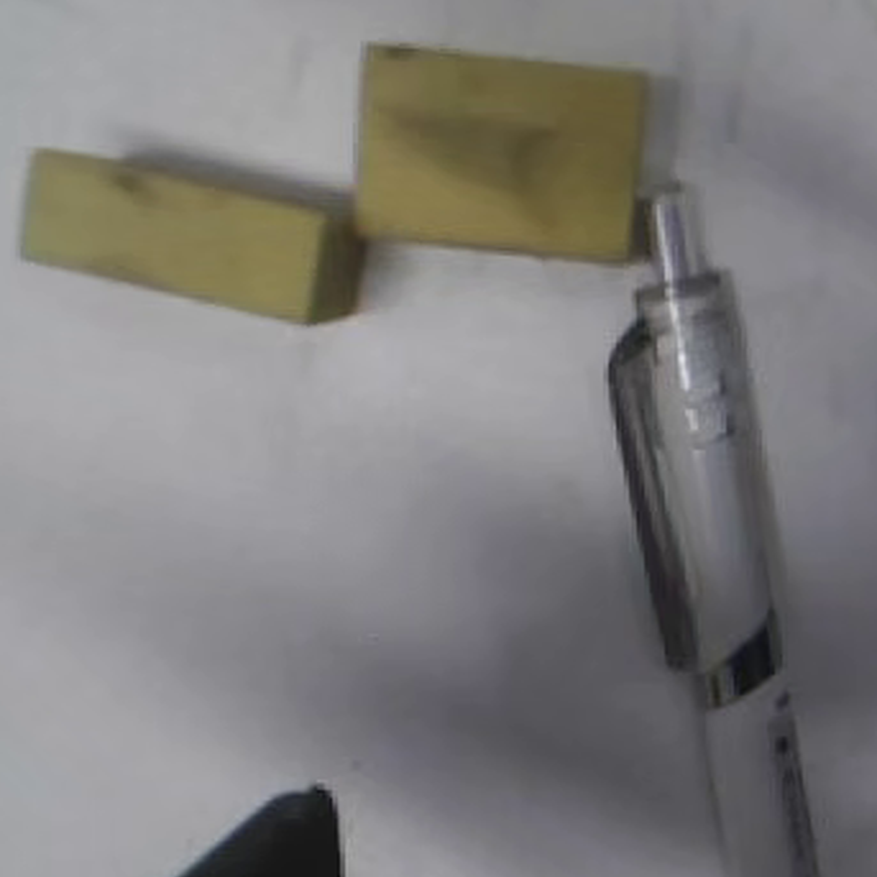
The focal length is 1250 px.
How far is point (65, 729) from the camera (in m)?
0.16
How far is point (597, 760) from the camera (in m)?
0.16
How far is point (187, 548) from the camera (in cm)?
15.7
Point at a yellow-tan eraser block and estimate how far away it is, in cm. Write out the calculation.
Position in the image: (484, 152)
Opposite edges: (358, 139), (640, 168)
Size in pixels = √((640 - 358)² + (168 - 139)²) = 283 px
Real size ≈ 3.0 cm
Distance = focal length × real size / size in pixels = 1250 × 3.0 / 283 = 13.3 cm
